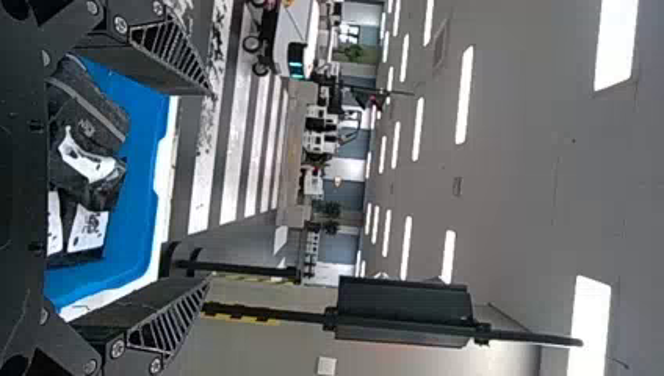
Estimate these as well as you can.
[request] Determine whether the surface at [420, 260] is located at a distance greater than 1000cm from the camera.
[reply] No.
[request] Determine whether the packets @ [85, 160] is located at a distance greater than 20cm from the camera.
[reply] Yes.
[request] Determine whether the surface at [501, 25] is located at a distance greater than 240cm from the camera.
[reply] Yes.
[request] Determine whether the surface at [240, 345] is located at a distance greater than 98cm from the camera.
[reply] Yes.
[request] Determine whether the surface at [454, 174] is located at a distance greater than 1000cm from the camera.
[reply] No.
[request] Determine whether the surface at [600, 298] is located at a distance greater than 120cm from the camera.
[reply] Yes.
